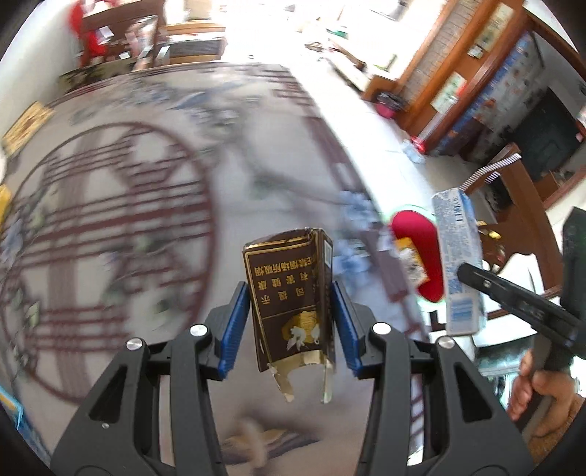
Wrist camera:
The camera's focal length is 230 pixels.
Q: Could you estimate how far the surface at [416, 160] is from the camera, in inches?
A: 71.4 in.
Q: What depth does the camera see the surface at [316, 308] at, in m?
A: 0.105 m.
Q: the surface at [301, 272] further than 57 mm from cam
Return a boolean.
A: True
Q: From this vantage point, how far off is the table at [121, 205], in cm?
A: 22.3 cm.
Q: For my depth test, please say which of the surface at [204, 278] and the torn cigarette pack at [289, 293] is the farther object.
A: The surface at [204, 278].
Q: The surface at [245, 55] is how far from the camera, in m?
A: 1.816 m.
